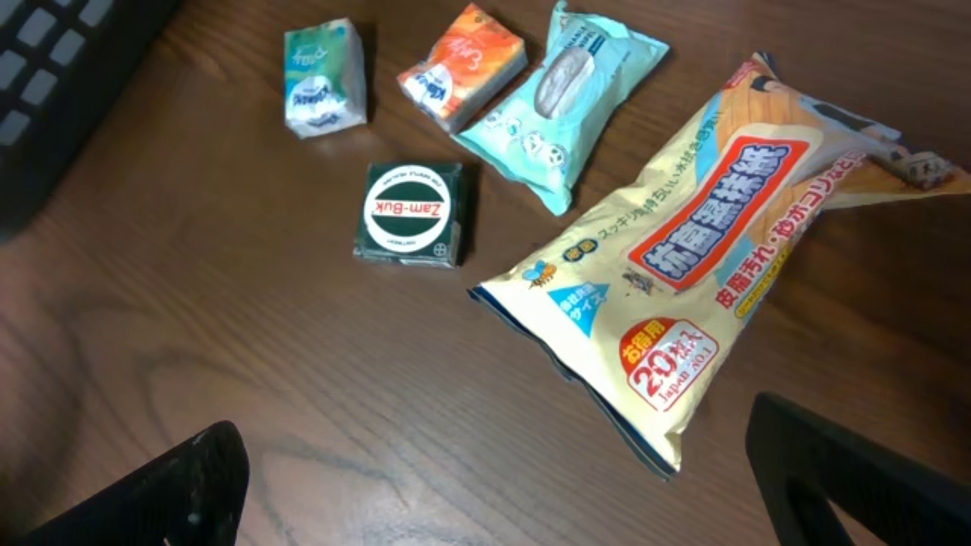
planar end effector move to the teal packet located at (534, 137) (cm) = right by 3.0 / up by 2.3
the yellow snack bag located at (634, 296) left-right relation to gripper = right
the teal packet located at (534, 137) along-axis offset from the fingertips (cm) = 22.0
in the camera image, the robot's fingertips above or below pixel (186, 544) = above
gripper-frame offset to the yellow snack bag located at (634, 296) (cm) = right by 7.1 / down by 3.4 / forward by 13.1
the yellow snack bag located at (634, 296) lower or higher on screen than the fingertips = higher
